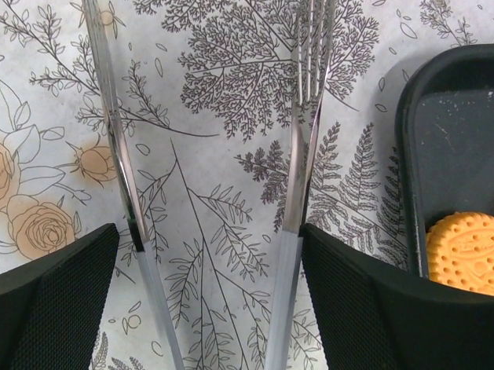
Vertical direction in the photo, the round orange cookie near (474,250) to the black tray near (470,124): up.
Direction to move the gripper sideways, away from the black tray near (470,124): left.
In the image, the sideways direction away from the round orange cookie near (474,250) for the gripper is left.
